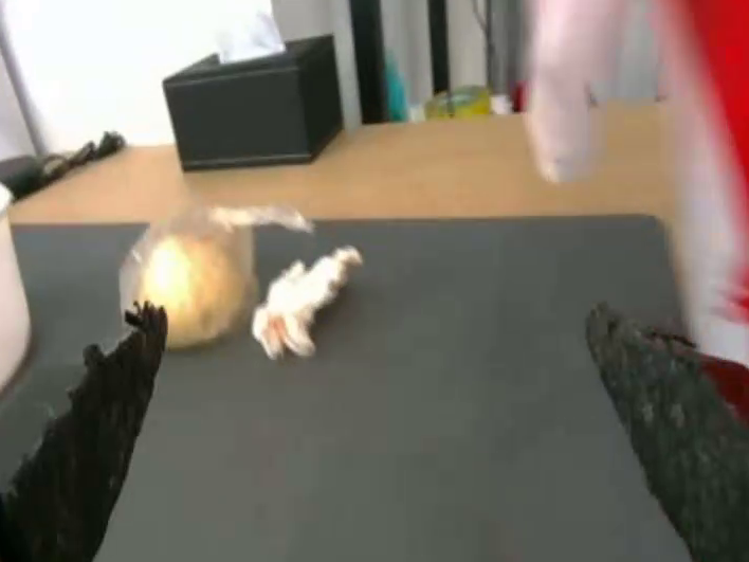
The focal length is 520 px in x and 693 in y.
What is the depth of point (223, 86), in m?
0.617
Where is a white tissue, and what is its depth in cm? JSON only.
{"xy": [250, 36], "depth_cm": 61.9}
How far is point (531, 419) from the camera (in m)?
0.263
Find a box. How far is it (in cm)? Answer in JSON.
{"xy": [268, 110], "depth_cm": 60.9}
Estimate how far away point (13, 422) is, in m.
0.081
